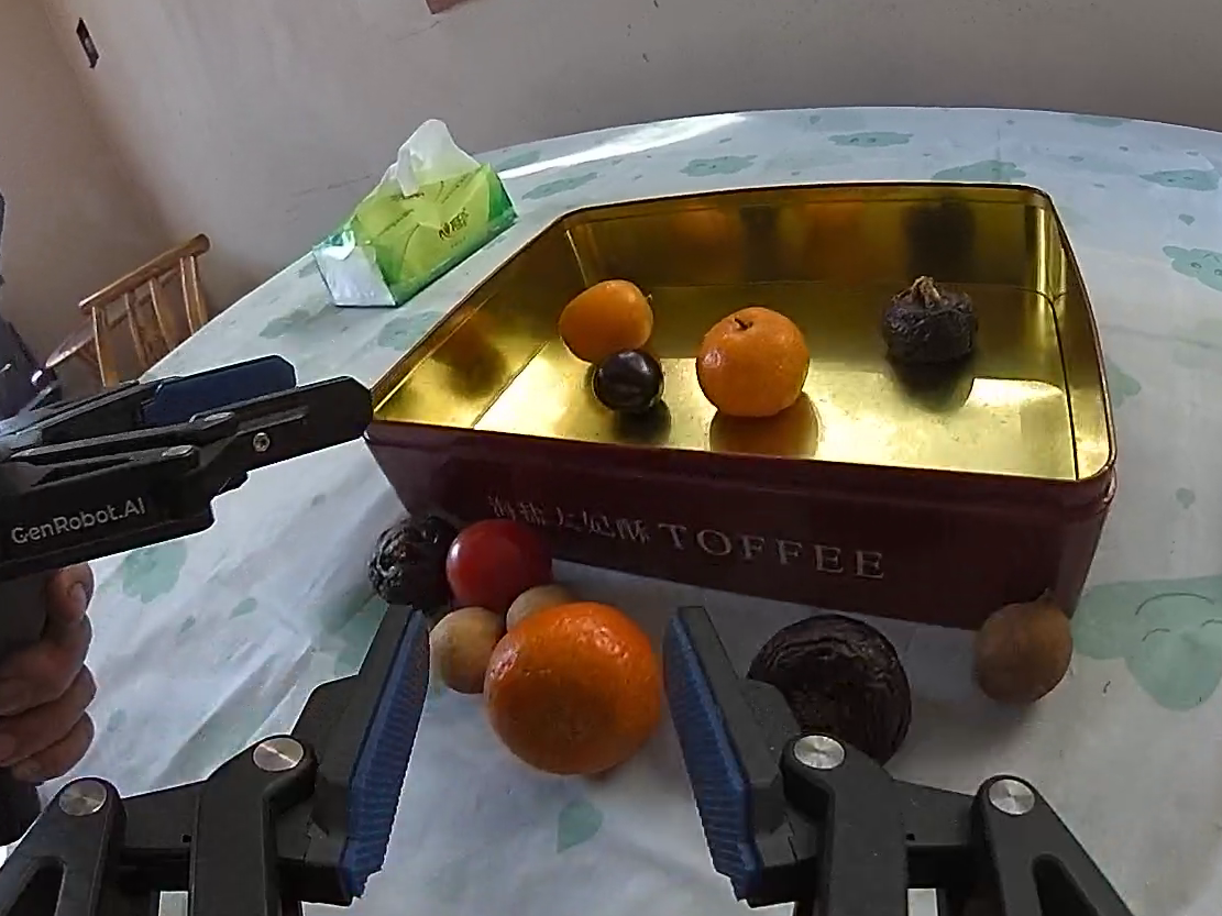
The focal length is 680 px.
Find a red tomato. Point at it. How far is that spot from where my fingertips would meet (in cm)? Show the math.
Where the fingertips would meet: pixel (547, 638), depth ≈ 12.9 cm
Red tomato: pixel (499, 559), depth ≈ 19.0 cm
Ahead = object depth − fingertip depth = 19.0 − 12.9 = 6.1 cm
Right of the fingertips ≈ -1.3 cm
Down from the fingertips ≈ -0.6 cm
Distance = √(ahead² + right² + down²) = √(6.1² + (-1.3)² + (-0.6)²) = 6.3 cm
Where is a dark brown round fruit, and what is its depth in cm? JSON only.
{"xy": [927, 326], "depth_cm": 20.9}
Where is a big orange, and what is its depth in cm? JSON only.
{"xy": [573, 683], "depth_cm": 13.8}
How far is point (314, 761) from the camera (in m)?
0.076
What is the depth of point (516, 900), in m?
0.131
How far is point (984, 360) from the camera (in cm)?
21.2
